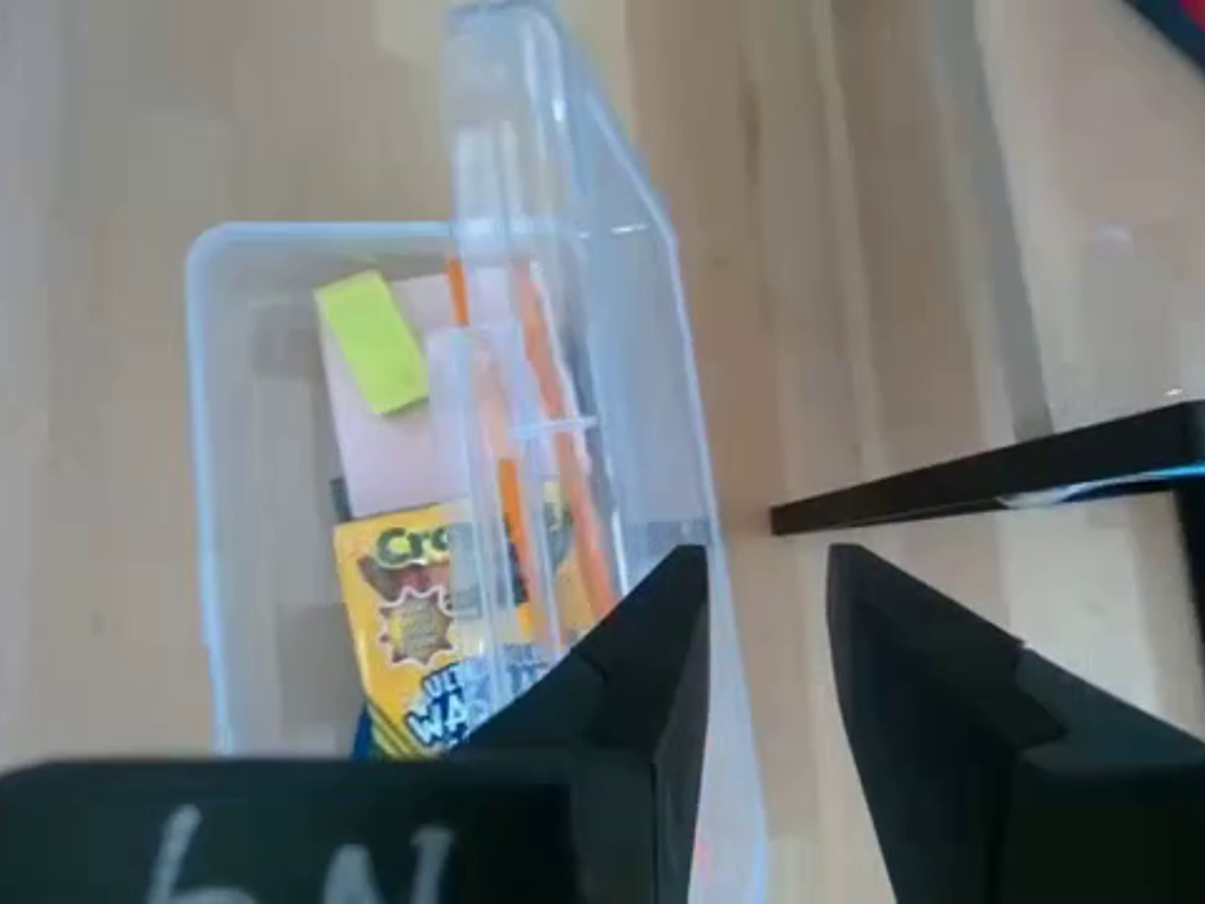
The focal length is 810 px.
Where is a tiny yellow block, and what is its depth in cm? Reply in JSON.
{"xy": [357, 305], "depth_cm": 26.0}
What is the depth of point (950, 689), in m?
0.07
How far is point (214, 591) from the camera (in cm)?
24.2
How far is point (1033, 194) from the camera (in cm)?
17.9
